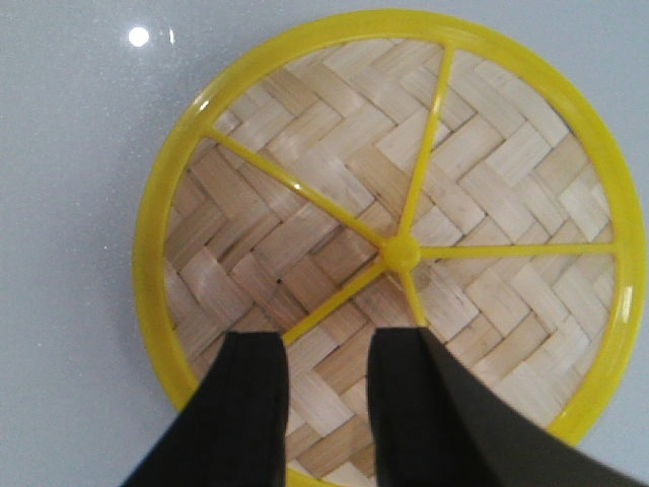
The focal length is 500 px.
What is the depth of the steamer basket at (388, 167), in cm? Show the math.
Real span ≈ 21.5 cm
Edges: (136, 295), (632, 192)
Apparent span = sqrt((632 - 136)^2 + (295 - 192)^2) = 507 px
Depth = focal length * real span / apparent span = 500 * 21.5 / 507 = 21.2 cm
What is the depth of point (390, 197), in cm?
19.7
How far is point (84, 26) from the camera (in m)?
0.241
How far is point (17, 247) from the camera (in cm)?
23.1
